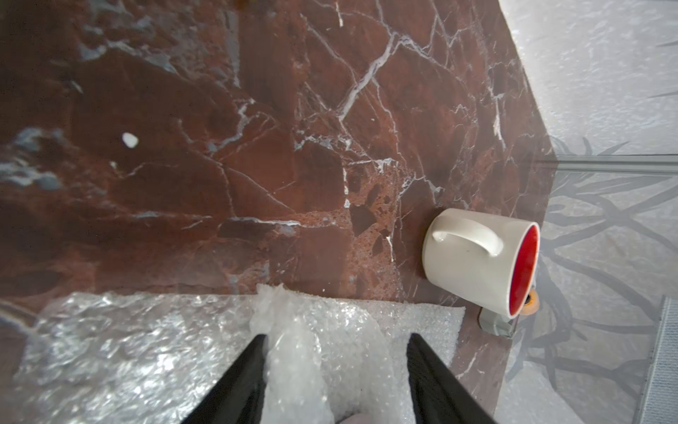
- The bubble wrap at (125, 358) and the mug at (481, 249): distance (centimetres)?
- 24.0 centimetres
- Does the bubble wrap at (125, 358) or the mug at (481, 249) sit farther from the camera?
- the mug
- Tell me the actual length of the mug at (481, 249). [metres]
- 0.112 metres
